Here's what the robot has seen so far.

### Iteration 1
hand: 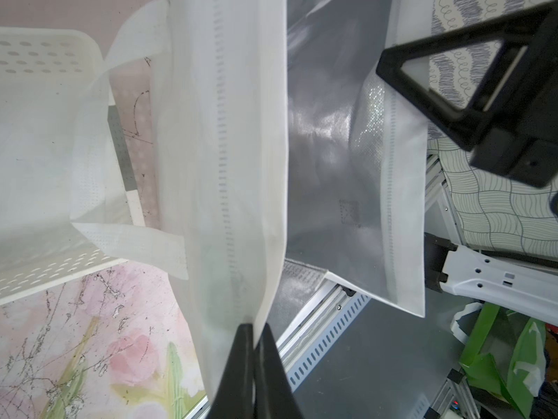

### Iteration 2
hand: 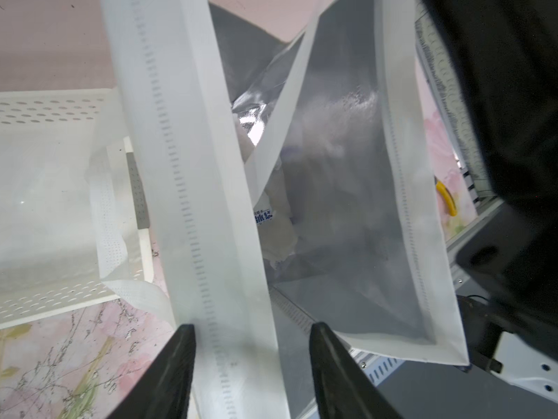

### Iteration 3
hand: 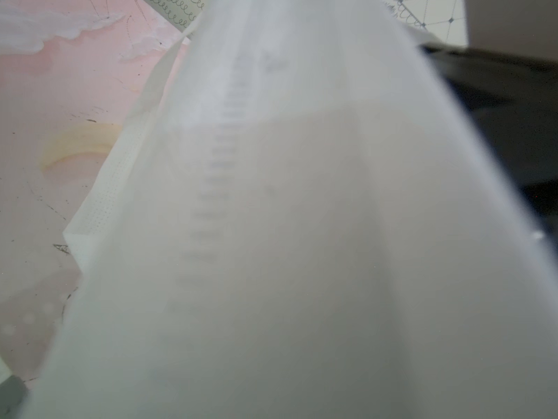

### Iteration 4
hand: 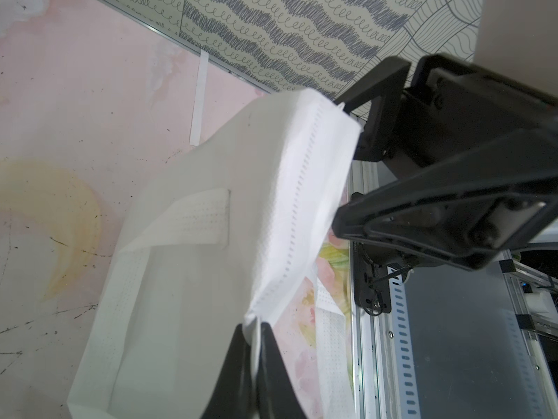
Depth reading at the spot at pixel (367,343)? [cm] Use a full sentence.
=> The distance between the camera and the spot at pixel (367,343) comes out to 39.1 cm.
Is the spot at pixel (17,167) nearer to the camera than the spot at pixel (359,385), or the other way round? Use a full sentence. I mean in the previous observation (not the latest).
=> Between the spot at pixel (17,167) and the spot at pixel (359,385), the nearer to the camera turns out to be the spot at pixel (359,385).
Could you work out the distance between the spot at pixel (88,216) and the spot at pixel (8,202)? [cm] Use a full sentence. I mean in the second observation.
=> The spot at pixel (88,216) and the spot at pixel (8,202) are 9.3 cm apart.
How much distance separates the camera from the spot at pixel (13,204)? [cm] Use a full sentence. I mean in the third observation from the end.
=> Looking through the camera, the spot at pixel (13,204) is about 26.3 cm away.
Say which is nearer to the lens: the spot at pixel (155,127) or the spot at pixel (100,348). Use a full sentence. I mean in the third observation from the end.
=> The nearer to the camera, of the spot at pixel (155,127) and the spot at pixel (100,348), is the spot at pixel (155,127).
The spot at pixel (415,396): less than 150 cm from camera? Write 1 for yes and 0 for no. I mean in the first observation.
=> 1
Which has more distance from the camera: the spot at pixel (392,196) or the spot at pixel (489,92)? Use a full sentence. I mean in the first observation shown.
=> Out of the spot at pixel (489,92) and the spot at pixel (392,196), the one further from the camera is the spot at pixel (392,196).
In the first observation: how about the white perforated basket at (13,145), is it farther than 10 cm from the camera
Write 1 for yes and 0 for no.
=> 1
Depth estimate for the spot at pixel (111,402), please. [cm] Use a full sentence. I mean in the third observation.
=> The distance between the lens and the spot at pixel (111,402) is 6.7 cm.
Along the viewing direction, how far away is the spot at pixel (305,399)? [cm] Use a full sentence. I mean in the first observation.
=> The distance between the camera and the spot at pixel (305,399) comes out to 46.3 cm.
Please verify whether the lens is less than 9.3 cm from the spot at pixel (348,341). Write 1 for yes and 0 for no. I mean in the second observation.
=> 0
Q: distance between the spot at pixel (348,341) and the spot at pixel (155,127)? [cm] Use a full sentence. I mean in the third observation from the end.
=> As the crow flies, the spot at pixel (348,341) to the spot at pixel (155,127) is 15.0 cm.
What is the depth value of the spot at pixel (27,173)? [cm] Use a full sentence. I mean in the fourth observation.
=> As far as I can tell, the spot at pixel (27,173) is 22.5 cm from the camera.
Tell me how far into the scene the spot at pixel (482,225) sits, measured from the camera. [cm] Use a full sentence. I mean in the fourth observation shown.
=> The depth at the spot at pixel (482,225) is 12.2 cm.
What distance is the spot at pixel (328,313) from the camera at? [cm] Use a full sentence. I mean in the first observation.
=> The z-distance from the camera to the spot at pixel (328,313) is 48.5 cm.
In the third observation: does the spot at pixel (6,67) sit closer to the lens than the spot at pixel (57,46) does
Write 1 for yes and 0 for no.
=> 1
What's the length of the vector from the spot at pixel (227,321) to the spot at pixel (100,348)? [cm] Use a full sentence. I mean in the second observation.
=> The spot at pixel (227,321) and the spot at pixel (100,348) sit about 34.8 cm from each other.
